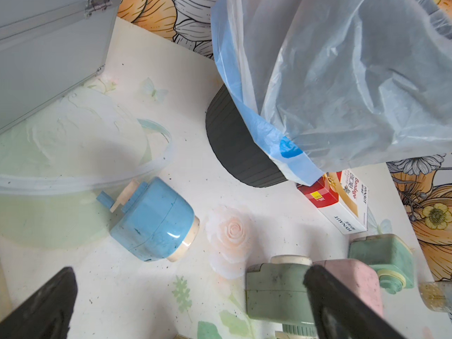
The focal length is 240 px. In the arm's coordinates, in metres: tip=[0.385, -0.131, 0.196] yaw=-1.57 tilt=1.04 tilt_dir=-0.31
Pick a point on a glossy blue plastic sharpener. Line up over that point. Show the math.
Glossy blue plastic sharpener: at (156, 229)
Spot straight below the gripper: (109, 283)
Gap right in the picture ≈ 0.021 m
Gap up in the picture ≈ 0.040 m
Picture right, in the arm's axes = (cos(yaw), sin(yaw)) = (cos(-1.57), sin(-1.57)) = (0.001, -1.000)
Picture up, in the arm's axes = (-sin(yaw), cos(yaw)) = (1.000, 0.001)
Move = gap right × picture right + gap up × picture up = 0.021 × (0.001, -1.000) + 0.040 × (1.000, 0.001) = (0.040, -0.021) m
Target = tip + move = (0.385, -0.131) + (0.040, -0.021) = (0.425, -0.152) m
Distance to move = √(0.040² + (-0.021)²) = 0.045 m
Lined up already (within 0.02 m)? 0.045 ≥ 0.02, so no
